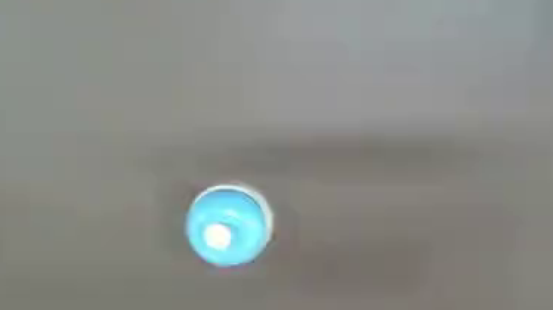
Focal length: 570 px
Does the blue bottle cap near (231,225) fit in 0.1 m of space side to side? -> yes
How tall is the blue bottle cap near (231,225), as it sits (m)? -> 0.040
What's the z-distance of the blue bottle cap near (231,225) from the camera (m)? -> 0.410
